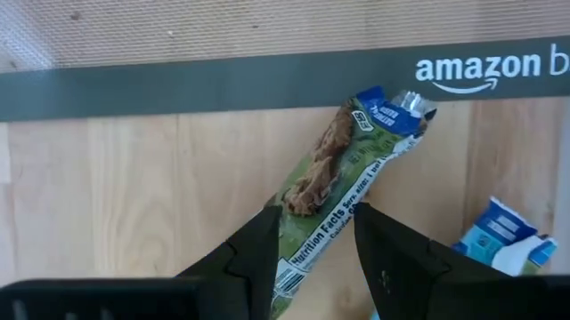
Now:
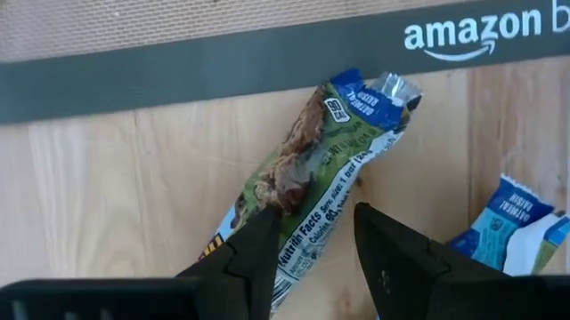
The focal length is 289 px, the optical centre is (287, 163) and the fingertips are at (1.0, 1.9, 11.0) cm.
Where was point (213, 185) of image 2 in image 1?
[238, 184]
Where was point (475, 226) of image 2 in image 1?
[463, 240]
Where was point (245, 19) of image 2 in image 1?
[278, 44]
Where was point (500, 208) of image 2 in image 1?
[488, 226]
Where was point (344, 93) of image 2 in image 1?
[368, 107]
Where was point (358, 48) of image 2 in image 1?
[376, 74]
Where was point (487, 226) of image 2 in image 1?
[475, 241]
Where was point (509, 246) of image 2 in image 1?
[495, 261]
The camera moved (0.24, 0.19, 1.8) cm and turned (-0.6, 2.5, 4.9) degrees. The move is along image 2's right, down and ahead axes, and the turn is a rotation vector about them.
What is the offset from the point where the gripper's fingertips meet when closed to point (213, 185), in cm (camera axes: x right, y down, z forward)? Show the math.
Match in image 1: (238, 184)
Lens distortion: small
Corrected for the turn = (238, 184) rotated by (0.6, -2.5, -4.9) degrees = (227, 186)
Parallax in x = 227 - 213 = 14 px
Pixels from centre = 227 - 287 = -60 px
Depth = (focal length * move right - pixels from centre * move ahead) / parallax = (289 * 0.24 - (-60) * 1.8) / 14 = (69.36 - (-108)) / 14 = 177.36 / 14 = 12.7 cm
Right of the camera = (x - centre x) * depth / focal length = (213 - 287) * 12.7 / 289 = -3.3 cm
Down from the camera = (y - centre y) * depth / focal length = (185 - 163) * 12.7 / 289 = 1.0 cm
Offset = (right, down, depth) - fingertips = (-3.3, 1.0, 12.7) - (1.0, 1.9, 11.0) = (-4.3, -0.9, 1.7) cm
Is that point where the fingertips would close? no
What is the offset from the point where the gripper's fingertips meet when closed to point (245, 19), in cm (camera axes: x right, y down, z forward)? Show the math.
Match in image 1: (278, 44)
Lens distortion: small
Corrected for the turn = (278, 44) rotated by (0.6, -2.5, -4.9) degrees = (255, 42)
Parallax in y = 42 - 19 = 23 px
Pixels from centre = 42 - 163 = -121 px
Depth = (focal length * move down - pixels from centre * move ahead) / parallax = (289 * 0.19 - (-121) * 1.8) / 23 = (54.91 - (-217.8)) / 23 = 272.71 / 23 = 11.9 cm
Right of the camera = (x - centre x) * depth / focal length = (245 - 287) * 11.9 / 289 = -1.7 cm
Down from the camera = (y - centre y) * depth / focal length = (19 - 163) * 11.9 / 289 = -5.9 cm
Offset = (right, down, depth) - fingertips = (-1.7, -5.9, 11.9) - (1.0, 1.9, 11.0) = (-2.7, -7.8, 0.9) cm
Is that point where the fingertips would close? no
